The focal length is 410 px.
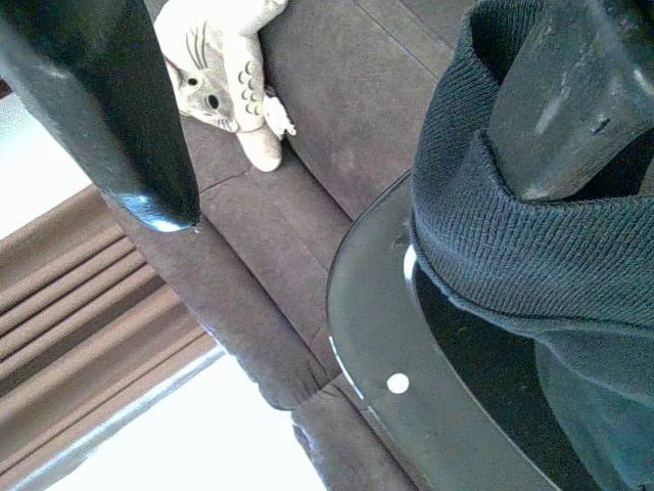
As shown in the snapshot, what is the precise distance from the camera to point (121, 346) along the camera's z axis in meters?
1.284

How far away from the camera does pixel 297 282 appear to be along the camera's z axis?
39.04 inches

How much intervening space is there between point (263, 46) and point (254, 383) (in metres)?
0.790

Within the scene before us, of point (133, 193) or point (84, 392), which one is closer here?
point (133, 193)

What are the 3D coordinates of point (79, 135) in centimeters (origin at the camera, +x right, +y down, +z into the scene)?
(-4.0, -1.8, 6.6)

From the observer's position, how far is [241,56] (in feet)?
2.362

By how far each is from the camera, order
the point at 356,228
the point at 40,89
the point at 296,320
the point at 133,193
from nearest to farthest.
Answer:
the point at 40,89, the point at 133,193, the point at 356,228, the point at 296,320

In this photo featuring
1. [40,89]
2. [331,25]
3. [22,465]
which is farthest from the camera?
[22,465]

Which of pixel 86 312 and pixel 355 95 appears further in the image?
pixel 86 312

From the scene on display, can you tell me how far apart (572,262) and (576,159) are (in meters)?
0.028

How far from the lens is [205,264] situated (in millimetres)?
1038

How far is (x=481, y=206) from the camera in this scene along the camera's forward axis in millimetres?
76

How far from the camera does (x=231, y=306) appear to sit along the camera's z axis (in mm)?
1036

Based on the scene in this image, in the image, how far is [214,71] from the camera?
729 millimetres

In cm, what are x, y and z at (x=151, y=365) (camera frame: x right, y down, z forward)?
(-54.6, 36.6, 127.7)

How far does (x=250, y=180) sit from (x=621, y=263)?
960mm

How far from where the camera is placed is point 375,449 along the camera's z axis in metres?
0.962

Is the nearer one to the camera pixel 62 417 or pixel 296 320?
pixel 296 320

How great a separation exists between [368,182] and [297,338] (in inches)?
18.47

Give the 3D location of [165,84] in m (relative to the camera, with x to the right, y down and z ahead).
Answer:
(-0.032, -0.032, 0.081)

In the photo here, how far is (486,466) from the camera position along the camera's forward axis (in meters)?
0.380

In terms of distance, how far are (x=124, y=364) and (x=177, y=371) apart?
0.568 ft

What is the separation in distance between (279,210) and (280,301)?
0.743 feet
